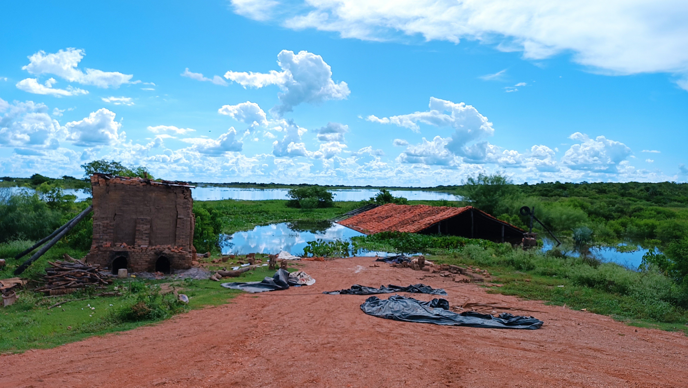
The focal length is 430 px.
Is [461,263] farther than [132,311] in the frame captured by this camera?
Yes

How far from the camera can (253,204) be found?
5966 cm

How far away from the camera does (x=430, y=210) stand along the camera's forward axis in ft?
99.7

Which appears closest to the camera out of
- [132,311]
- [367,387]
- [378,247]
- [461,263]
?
[367,387]

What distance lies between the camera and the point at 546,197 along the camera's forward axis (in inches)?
2309

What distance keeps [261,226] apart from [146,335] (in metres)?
28.7

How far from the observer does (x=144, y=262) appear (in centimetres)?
1323

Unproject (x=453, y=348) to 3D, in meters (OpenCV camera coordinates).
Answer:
(1.78, 2.51, 6.96)

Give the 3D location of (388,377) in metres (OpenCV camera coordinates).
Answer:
(0.60, 2.48, 5.78)

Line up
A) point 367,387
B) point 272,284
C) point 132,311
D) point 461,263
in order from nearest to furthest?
point 367,387
point 132,311
point 272,284
point 461,263

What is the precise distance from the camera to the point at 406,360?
251 inches

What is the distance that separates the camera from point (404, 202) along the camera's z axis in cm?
4903

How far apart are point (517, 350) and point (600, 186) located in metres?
77.8

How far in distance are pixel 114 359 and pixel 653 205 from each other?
55001mm

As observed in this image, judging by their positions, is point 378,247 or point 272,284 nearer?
point 272,284

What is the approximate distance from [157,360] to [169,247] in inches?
307

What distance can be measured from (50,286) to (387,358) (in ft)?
30.7

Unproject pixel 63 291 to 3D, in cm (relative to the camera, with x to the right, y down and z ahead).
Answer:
(-704, 244, 1074)

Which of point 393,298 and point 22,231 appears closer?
point 393,298

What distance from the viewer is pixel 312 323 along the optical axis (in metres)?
8.46

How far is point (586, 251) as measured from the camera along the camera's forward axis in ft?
78.9

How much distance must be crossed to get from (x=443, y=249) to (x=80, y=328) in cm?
1656

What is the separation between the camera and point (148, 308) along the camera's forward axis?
8.81 metres
